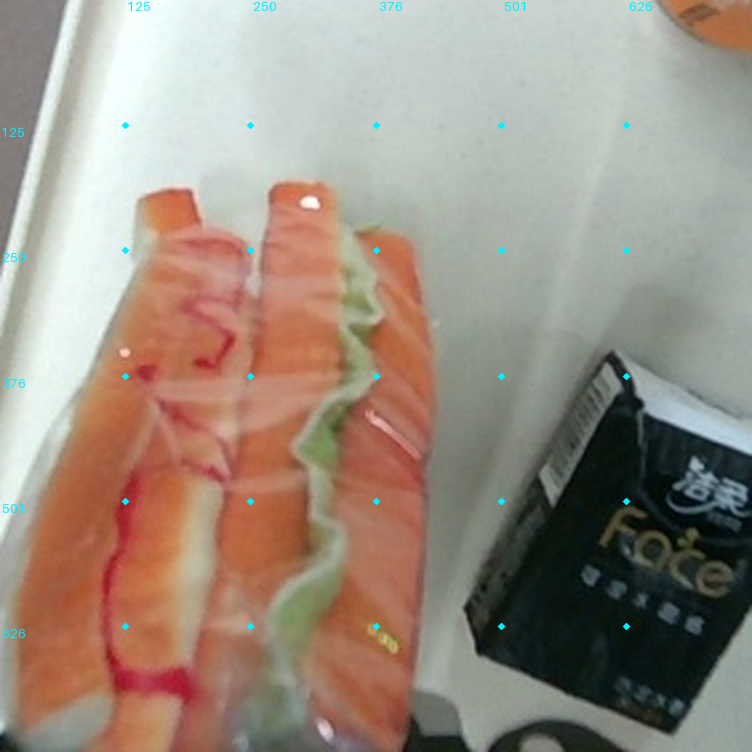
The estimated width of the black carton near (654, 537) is 2.1in.
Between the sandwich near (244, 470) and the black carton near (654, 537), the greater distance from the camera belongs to the black carton.
